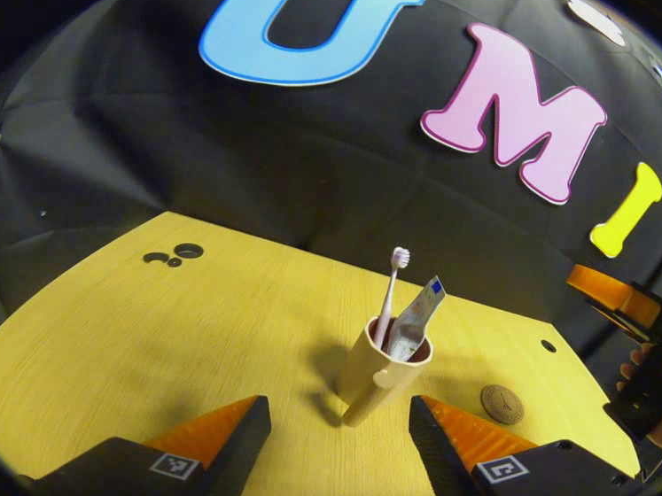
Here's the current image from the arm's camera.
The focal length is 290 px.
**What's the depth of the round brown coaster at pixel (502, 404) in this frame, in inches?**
That's 11.4 in.

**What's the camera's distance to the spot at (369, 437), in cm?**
Approximately 21.6 cm.

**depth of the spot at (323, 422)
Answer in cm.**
Close to 22.3 cm.

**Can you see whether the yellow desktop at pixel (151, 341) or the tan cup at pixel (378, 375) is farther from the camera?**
The yellow desktop, it's more distant.

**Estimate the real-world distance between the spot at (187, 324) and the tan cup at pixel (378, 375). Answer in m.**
Roughly 0.227 m in a straight line.

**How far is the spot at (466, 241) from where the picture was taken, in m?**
The camera is 0.500 m from the spot at (466, 241).

